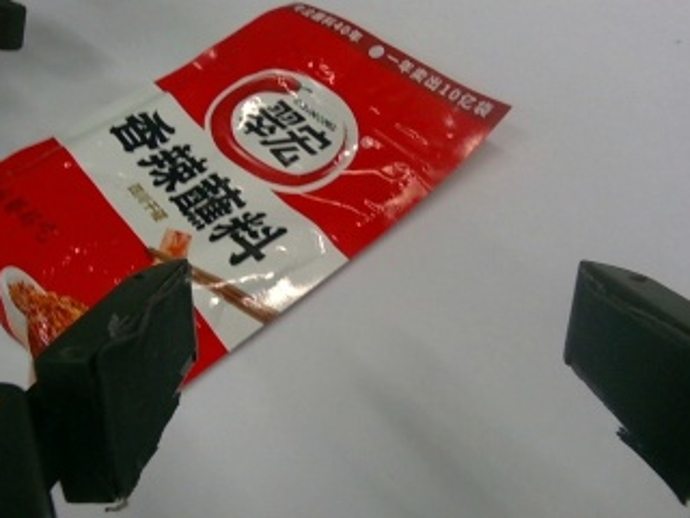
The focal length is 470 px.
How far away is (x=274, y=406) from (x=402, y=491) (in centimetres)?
5.1

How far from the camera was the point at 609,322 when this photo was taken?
8.2 centimetres

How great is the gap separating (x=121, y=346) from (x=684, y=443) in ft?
0.273

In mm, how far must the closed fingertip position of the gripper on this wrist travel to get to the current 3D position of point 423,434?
72

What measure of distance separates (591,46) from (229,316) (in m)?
0.245

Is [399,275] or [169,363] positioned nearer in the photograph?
[169,363]

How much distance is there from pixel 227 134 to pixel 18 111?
12.3 cm

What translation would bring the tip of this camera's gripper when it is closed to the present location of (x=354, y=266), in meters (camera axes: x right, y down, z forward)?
(-0.004, -0.003, 0.080)

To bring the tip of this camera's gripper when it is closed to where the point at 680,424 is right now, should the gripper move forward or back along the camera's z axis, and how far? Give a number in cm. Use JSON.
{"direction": "back", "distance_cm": 4.3}

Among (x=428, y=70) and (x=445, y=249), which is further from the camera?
(x=428, y=70)

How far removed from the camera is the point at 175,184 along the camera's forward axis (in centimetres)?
21.0

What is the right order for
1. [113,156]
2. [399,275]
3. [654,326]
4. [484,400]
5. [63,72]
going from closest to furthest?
[654,326]
[484,400]
[399,275]
[113,156]
[63,72]

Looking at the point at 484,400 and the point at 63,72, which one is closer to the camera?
the point at 484,400

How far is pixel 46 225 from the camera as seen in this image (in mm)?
187

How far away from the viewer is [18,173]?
206mm

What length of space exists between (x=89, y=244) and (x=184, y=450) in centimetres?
8.7

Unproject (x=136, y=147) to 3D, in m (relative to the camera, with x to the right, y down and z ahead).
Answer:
(-0.098, -0.052, 0.220)

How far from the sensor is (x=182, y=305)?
0.087 metres

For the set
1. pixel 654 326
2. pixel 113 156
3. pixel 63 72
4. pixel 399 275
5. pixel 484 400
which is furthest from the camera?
pixel 63 72

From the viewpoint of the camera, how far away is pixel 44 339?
0.162 metres

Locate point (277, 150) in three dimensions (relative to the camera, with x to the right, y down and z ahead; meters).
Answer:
(-0.032, -0.051, 0.220)

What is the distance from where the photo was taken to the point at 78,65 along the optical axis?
270 millimetres

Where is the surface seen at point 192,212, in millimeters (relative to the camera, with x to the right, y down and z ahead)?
(-65, -20, 199)

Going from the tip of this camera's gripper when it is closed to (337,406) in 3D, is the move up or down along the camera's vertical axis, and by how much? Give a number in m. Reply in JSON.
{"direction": "down", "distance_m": 0.045}

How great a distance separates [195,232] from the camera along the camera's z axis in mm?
191

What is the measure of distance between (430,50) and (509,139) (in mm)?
77

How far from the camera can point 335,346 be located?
0.175m
